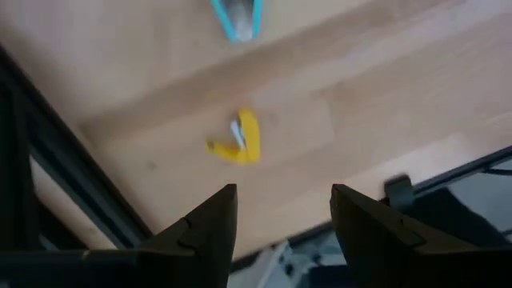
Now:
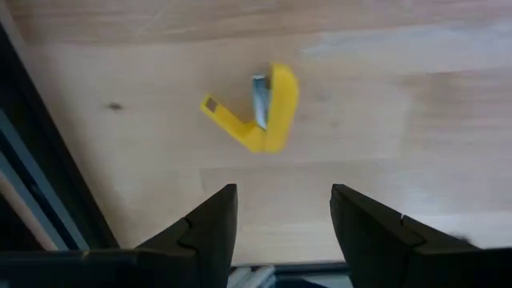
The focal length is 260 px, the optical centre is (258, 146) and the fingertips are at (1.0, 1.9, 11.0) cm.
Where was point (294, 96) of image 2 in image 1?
[256, 124]
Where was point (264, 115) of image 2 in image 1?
[243, 141]
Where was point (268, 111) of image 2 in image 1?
[244, 138]
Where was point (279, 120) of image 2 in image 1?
[252, 140]
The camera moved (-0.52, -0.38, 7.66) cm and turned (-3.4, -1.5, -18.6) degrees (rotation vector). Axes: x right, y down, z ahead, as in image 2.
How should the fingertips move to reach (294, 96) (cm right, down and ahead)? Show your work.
In image 1: (256, 124)
Lens distortion: small
With the camera's turn undone = (256, 124) rotated by (3.4, 1.5, 18.6) degrees = (272, 110)
Disparity in x = 272 - 294 = -22 px
Pixels from centre = 272 - 258 = 14 px
Depth = (focal length * move right - pixels from centre * move ahead) / disparity = (260 * (-0.52) - 14 * 7.66) / (-22) = (-135.2 - 107.24) / (-22) = -242.44 / (-22) = 11.0 cm
Right of the camera = (x - centre x) * depth / focal length = (294 - 258) * 11.0 / 260 = 1.5 cm
Down from the camera = (y - centre y) * depth / focal length = (96 - 146) * 11.0 / 260 = -2.1 cm
From the fingertips = (right, down, depth) - fingertips = (1.5, -2.1, 11.0) - (1.0, 1.9, 11.0) = (0.5, -4.0, 0.0) cm
Between the fingers? no
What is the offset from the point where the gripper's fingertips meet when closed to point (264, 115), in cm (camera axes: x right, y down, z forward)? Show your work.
In image 1: (243, 141)
Lens distortion: small
With the camera's turn undone = (243, 141) rotated by (3.4, 1.5, 18.6) degrees = (255, 122)
Disparity in x = 255 - 264 = -9 px, too small to triangulate
Depth: about 12.0 cm
Right of the camera = (x - centre x) * depth / focal length = (264 - 258) * 12.0 / 260 = 0.3 cm
Down from the camera = (y - centre y) * depth / focal length = (115 - 146) * 12.0 / 260 = -1.4 cm
From the fingertips = (right, down, depth) - fingertips = (0.3, -1.4, 12.0) - (1.0, 1.9, 11.0) = (-0.7, -3.3, 1.0) cm
Between the fingers? no
